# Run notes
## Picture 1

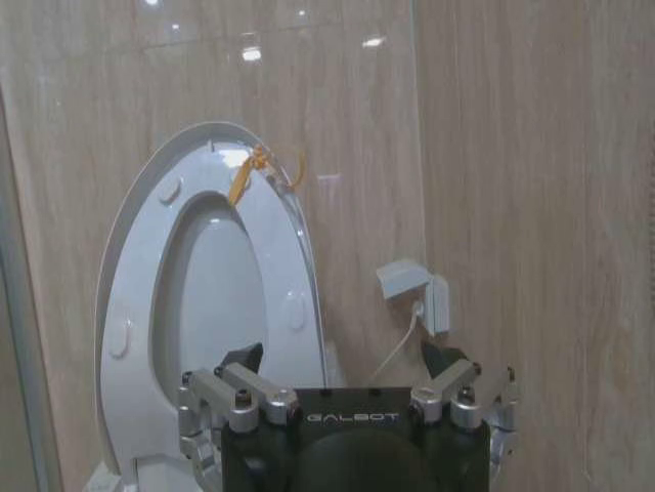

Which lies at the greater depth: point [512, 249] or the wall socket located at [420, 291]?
The wall socket located at [420, 291].
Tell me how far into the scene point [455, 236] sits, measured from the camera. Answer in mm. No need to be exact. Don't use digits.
Six hundred eighty-three millimetres.
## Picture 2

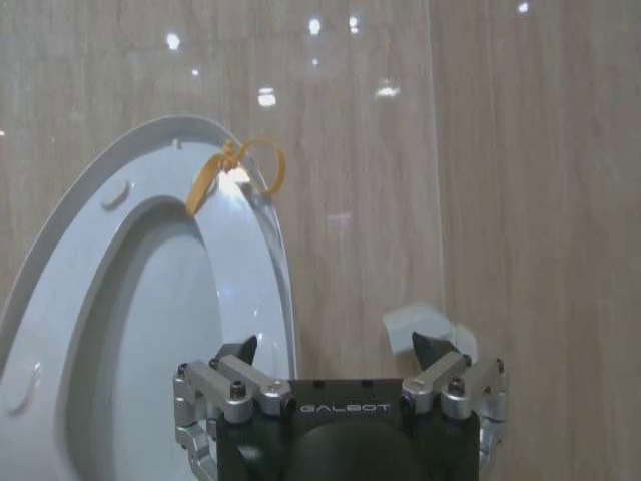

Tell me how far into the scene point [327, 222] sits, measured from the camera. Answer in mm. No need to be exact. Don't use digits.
Seven hundred nineteen millimetres.
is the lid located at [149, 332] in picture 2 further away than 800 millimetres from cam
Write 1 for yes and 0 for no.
0
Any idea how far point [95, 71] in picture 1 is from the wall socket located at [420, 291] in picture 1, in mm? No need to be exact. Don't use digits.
Nine hundred twelve millimetres.
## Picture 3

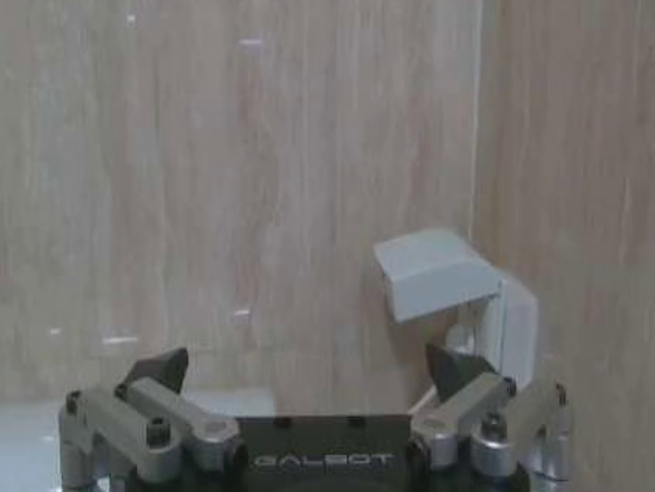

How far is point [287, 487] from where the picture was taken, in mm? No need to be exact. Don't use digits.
One hundred thirty millimetres.
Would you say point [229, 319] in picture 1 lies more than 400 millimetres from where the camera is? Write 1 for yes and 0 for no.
1
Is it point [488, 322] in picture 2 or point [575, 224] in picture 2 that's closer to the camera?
Point [575, 224] in picture 2.
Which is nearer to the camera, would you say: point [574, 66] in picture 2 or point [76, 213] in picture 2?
Point [574, 66] in picture 2.
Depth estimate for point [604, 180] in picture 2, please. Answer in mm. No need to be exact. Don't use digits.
Two hundred ninety-one millimetres.
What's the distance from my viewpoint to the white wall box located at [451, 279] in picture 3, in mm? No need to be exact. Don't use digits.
Five hundred thirteen millimetres.
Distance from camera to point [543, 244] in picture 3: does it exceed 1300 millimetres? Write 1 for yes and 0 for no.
0
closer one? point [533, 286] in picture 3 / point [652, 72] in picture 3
Point [652, 72] in picture 3.
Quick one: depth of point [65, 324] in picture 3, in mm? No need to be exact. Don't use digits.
Five hundred ninety-one millimetres.
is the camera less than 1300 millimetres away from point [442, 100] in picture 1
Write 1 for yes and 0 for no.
1
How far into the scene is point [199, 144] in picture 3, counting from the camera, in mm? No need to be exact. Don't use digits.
Five hundred eighty-three millimetres.
